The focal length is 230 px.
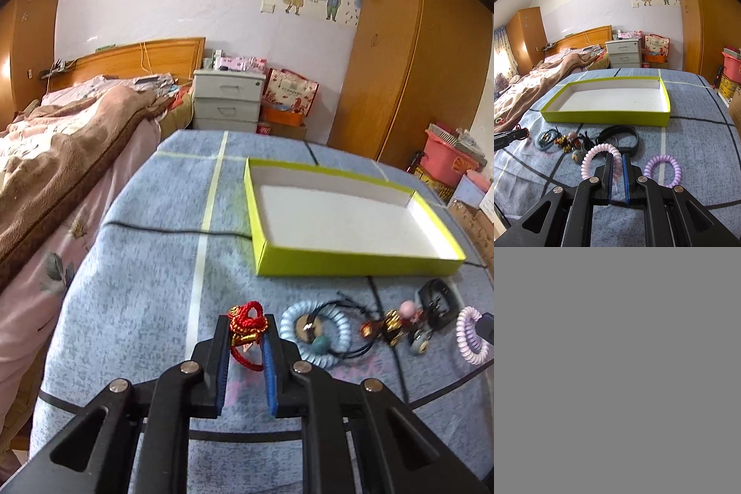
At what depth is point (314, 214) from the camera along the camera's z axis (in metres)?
0.253

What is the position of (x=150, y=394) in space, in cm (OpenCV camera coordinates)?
(-3.2, 4.8, 6.1)

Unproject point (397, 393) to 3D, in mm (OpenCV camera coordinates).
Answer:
(112, 105, 120)

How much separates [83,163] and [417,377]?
67.1 centimetres

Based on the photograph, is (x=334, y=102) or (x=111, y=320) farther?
(x=334, y=102)

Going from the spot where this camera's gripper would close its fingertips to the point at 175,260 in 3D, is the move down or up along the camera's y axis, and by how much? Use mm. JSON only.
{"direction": "up", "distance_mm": 32}

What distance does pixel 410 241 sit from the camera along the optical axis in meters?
0.253

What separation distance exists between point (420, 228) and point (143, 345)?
1.230 feet

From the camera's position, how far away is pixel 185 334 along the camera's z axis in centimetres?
14.1

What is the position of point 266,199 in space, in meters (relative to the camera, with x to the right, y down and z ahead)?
(0.023, -0.055, 0.263)

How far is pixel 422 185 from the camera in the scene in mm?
421

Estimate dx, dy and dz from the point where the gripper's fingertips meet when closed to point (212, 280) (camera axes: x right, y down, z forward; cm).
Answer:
(-2.5, -1.8, 4.5)

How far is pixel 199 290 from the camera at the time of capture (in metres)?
0.165

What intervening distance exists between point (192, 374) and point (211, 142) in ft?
1.219

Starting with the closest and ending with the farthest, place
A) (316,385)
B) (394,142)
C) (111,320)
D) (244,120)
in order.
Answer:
(316,385) < (111,320) < (394,142) < (244,120)

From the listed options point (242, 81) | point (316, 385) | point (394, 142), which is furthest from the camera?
point (242, 81)

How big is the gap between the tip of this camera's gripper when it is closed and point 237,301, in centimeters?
3.9

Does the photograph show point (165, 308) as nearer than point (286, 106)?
Yes

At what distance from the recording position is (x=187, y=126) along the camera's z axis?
1.243m

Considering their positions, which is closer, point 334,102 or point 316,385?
point 316,385

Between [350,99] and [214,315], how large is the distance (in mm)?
1702

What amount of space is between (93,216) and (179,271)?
384mm

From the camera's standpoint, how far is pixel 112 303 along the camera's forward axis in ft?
0.479

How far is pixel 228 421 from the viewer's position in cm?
10.6

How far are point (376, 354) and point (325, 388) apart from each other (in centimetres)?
11.9

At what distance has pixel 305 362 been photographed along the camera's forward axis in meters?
0.076

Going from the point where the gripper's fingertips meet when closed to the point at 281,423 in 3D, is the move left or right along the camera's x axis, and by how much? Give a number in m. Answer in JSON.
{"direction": "right", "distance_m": 0.022}
